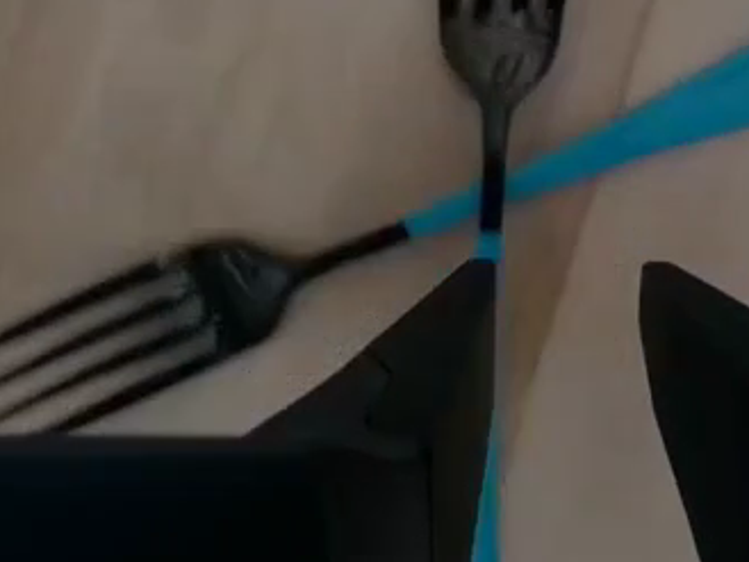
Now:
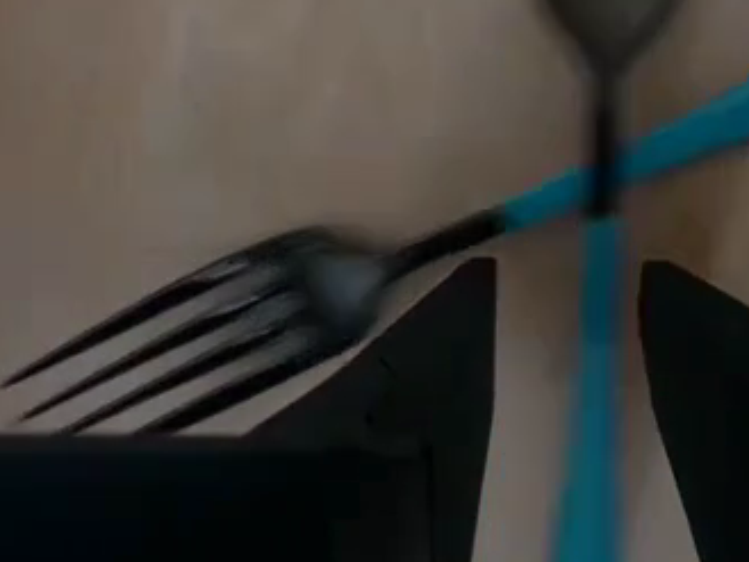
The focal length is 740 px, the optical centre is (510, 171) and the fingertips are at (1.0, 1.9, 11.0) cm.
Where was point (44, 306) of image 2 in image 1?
out of view
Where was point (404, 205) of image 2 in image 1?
[306, 220]
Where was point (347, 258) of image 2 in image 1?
[261, 263]
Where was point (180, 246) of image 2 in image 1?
[97, 250]
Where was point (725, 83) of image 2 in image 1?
[582, 127]
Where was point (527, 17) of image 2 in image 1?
[428, 69]
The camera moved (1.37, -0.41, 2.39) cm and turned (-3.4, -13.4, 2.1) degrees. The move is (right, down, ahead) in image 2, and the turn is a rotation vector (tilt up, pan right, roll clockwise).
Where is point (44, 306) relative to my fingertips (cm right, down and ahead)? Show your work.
In image 1: out of view, so can't triangulate
Estimated depth ≈ 12.7 cm
Right of the camera = (x - centre x) · depth / focal length = (44 - 510) · 12.7 / 740 = -8.0 cm
Down from the camera = (y - centre y) · depth / focal length = (306 - 171) · 12.7 / 740 = 2.3 cm
From the fingertips = (right, down, depth) - fingertips = (-8.0, 2.3, 12.7) - (1.0, 1.9, 11.0) = (-9.0, 0.4, 1.7) cm
Between the fingers? no
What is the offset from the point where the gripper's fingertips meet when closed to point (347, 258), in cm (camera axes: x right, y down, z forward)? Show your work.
In image 1: (261, 263)
Lens distortion: small
With the camera's turn undone = (261, 263) rotated by (3.4, 13.4, -2.1) degrees = (446, 221)
Parallax in x = 446 - 347 = 99 px
Pixels from centre = 446 - 510 = -64 px
Depth = (focal length · move right - pixels from centre · move ahead) / parallax = (740 · 1.37 - (-64) · 2.39) / 99 = (1013.8 - (-152.96)) / 99 = 1166.76 / 99 = 11.8 cm
Right of the camera = (x - centre x) · depth / focal length = (347 - 510) · 11.8 / 740 = -2.6 cm
Down from the camera = (y - centre y) · depth / focal length = (258 - 171) · 11.8 / 740 = 1.4 cm
From the fingertips = (right, down, depth) - fingertips = (-2.6, 1.4, 11.8) - (1.0, 1.9, 11.0) = (-3.6, -0.5, 0.8) cm
Between the fingers? maybe
